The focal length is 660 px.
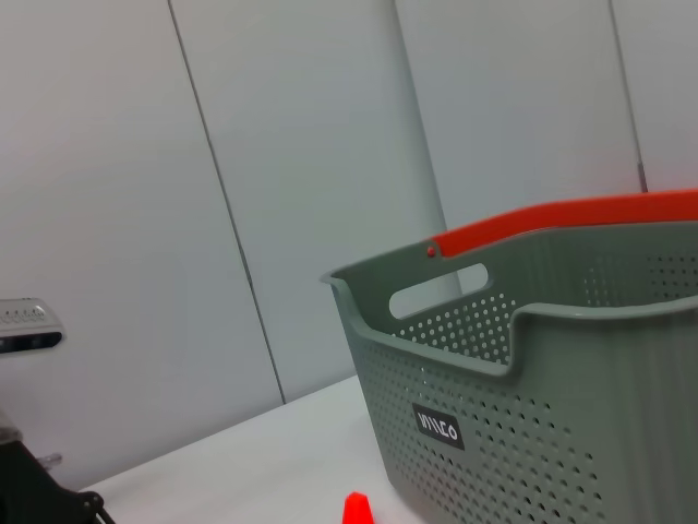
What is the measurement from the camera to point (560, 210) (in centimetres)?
62.5

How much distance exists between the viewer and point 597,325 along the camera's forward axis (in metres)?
0.27

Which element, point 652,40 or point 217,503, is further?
point 217,503

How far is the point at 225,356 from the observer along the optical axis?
0.87 metres

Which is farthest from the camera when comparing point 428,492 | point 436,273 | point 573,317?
point 436,273

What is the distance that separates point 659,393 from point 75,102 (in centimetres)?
72.1

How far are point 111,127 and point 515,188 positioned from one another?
0.48m

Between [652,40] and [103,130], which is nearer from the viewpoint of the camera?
[652,40]

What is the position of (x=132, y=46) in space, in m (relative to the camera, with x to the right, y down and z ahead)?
(-0.268, -0.260, 0.799)

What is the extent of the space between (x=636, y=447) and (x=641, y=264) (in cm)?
31.4

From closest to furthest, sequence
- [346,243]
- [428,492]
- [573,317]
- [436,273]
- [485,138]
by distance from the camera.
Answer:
[573,317], [428,492], [436,273], [485,138], [346,243]

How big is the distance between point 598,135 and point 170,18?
52.6cm

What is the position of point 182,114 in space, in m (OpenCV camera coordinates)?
(-0.216, -0.186, 0.826)

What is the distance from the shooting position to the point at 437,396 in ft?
1.35

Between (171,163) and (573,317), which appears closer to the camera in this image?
(573,317)

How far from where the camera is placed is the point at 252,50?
854mm

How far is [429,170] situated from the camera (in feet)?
3.15

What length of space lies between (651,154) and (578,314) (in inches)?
13.51

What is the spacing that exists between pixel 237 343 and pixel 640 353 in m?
0.67

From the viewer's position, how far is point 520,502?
1.200 feet

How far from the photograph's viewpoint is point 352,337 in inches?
20.61

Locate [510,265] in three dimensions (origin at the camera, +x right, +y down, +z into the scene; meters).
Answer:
(0.151, 0.002, 0.644)

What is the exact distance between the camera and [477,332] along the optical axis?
63.8 centimetres
